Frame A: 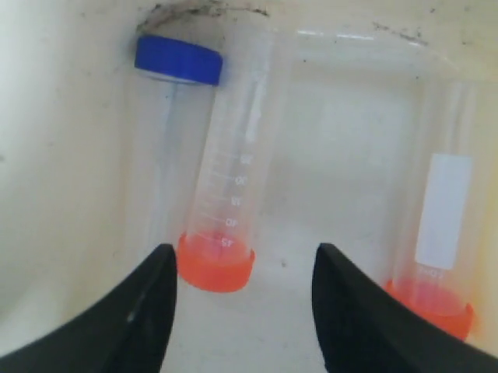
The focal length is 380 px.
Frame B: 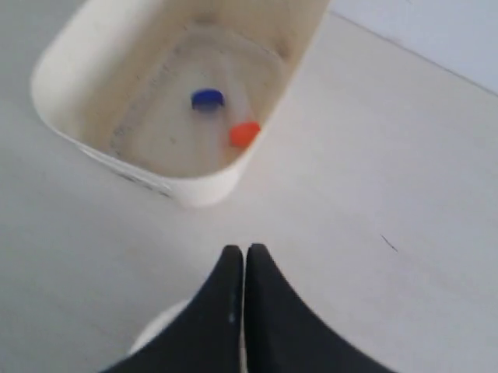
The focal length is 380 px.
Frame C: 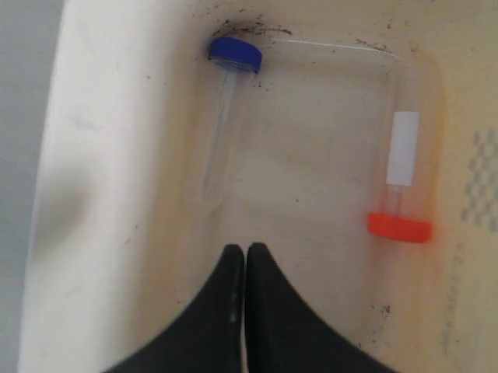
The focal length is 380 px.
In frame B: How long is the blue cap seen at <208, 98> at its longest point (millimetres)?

around 38 mm

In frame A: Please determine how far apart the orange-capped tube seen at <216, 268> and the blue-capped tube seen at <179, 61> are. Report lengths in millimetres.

Close to 83 mm.

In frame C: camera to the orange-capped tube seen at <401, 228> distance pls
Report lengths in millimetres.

Roughly 225 mm.

